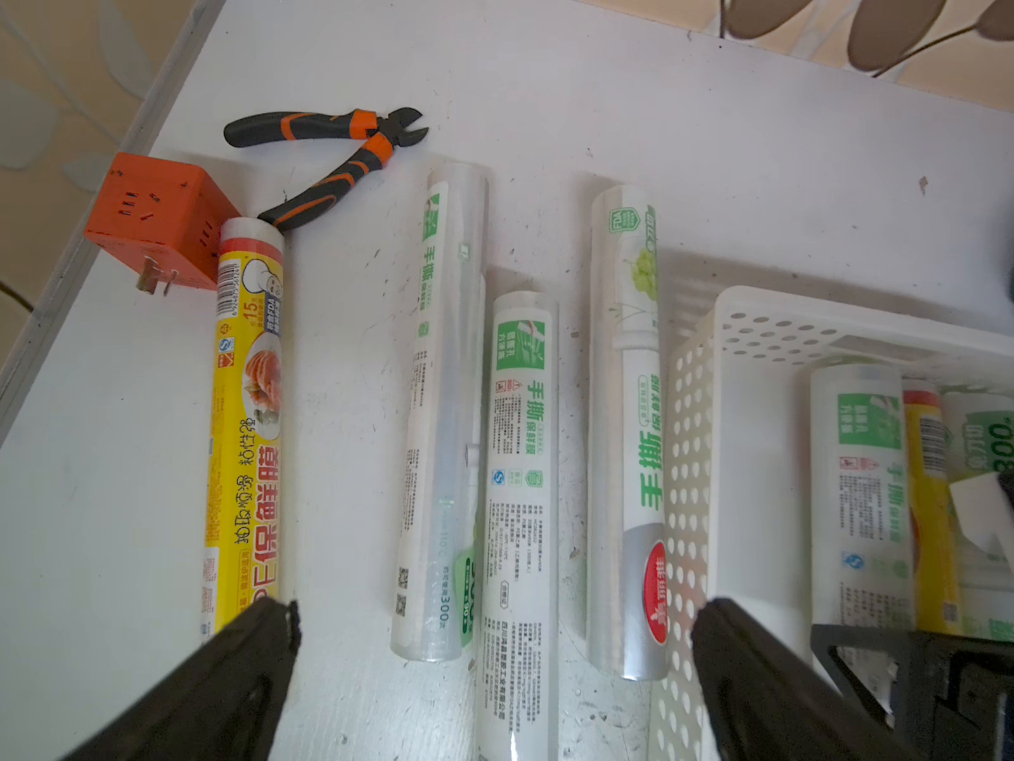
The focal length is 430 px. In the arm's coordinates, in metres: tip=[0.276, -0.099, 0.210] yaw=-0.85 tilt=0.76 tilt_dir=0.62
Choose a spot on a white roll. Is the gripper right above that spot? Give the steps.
White roll: pixel (435, 566)
Going straight down, the gripper lands at: (469, 552)
Error right in the image ≈ -0.019 m
Error up in the image ≈ -0.006 m
Image right, in the arm's axes = (cos(yaw), sin(yaw)) = (cos(-0.85), sin(-0.85)) = (0.660, -0.751)
Image up, in the arm's axes = (-sin(yaw), cos(yaw)) = (0.751, 0.660)
Move = error right * image right + error up * image up = -0.019 * (0.660, -0.751) + (-0.006) * (0.751, 0.660) = (-0.017, 0.010) m
Target = tip + move = (0.276, -0.099) + (-0.017, 0.010) = (0.259, -0.089) m
Distance to move = sqrt((-0.017)^2 + 0.010^2) = 0.01972 m
Lined up (within 0.02 m)? 0.01972 < 0.02, so yes
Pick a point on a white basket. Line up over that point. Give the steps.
White basket: pixel (739, 389)
Going straight down, the gripper lands at: (469, 552)
Error right in the image ≈ 0.209 m
Error up in the image ≈ 0.105 m
Image right, in the arm's axes = (cos(yaw), sin(yaw)) = (cos(-0.85), sin(-0.85)) = (0.660, -0.751)
Image up, in the arm's axes = (-sin(yaw), cos(yaw)) = (0.751, 0.660)
Move = error right * image right + error up * image up = 0.209 * (0.660, -0.751) + 0.105 * (0.751, 0.660) = (0.217, -0.088) m
Target = tip + move = (0.276, -0.099) + (0.217, -0.088) = (0.493, -0.187) m
Distance to move = sqrt(0.217^2 + (-0.088)^2) = 0.234 m
Already lined up (within 0.02 m)? 0.234 >= 0.02, so no
